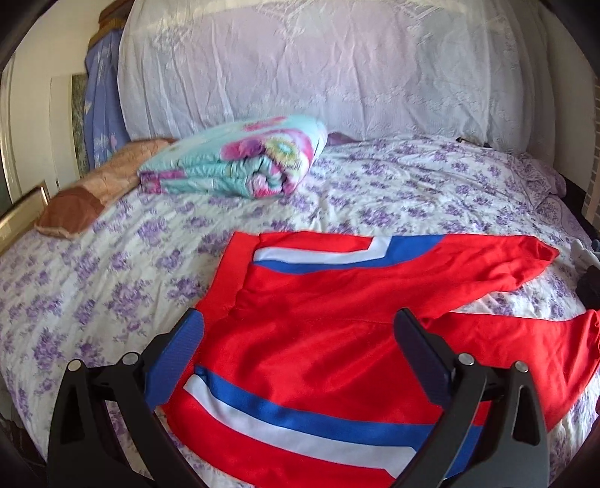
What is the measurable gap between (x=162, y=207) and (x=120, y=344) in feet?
1.062

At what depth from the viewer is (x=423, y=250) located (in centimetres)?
30.2

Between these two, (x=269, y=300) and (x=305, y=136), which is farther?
(x=305, y=136)

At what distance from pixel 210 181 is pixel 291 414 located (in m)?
0.449

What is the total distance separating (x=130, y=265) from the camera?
0.276m

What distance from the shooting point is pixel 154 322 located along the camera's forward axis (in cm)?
20.1

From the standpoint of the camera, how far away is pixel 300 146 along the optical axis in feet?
1.517

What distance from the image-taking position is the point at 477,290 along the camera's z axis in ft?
0.705

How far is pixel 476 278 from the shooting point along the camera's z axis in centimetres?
24.5

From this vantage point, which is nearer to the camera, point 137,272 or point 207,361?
point 207,361

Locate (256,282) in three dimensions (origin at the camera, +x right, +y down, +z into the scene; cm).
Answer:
(-4.1, 3.6, 22.5)

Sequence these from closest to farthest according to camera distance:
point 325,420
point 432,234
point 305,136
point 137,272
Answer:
point 325,420, point 137,272, point 432,234, point 305,136

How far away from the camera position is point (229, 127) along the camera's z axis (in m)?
0.601

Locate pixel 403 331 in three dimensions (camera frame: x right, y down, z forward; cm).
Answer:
(4.9, 3.9, 9.4)

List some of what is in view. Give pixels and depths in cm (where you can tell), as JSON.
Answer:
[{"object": "folded floral quilt", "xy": [240, 161], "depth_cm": 43.0}, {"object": "brown pillow", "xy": [86, 202]}]

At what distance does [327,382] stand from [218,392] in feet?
0.274

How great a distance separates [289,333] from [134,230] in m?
0.353

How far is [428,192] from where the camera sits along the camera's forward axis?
49.0cm
